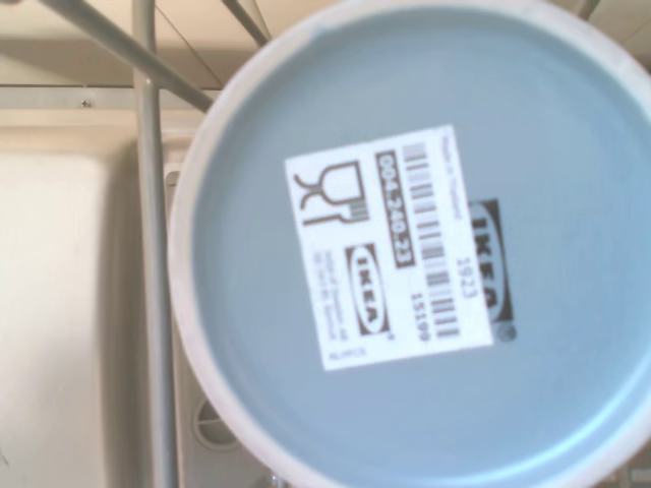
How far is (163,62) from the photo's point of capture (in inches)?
5.29

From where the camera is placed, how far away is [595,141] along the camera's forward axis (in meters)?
0.084

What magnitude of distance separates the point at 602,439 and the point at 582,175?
36mm

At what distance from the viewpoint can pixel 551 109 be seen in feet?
0.280

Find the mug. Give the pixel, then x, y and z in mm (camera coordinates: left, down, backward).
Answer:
[417,255], at (-12, 1, -90)

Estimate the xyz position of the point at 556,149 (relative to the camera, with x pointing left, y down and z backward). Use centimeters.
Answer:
(-3.1, -1.4, -8.6)

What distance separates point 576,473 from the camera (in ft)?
0.272

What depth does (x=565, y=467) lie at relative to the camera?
83 millimetres

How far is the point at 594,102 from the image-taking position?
0.083 metres

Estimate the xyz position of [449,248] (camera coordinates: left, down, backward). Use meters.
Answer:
(-0.017, 0.000, -0.089)

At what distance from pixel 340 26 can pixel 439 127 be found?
20mm

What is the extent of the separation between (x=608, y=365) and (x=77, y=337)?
34.6 centimetres

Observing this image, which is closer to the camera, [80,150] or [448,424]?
[448,424]

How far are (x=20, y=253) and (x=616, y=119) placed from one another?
36.6 cm

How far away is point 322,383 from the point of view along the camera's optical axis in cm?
9.1

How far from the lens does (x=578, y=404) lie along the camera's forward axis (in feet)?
0.278

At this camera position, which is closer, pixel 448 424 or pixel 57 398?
pixel 448 424
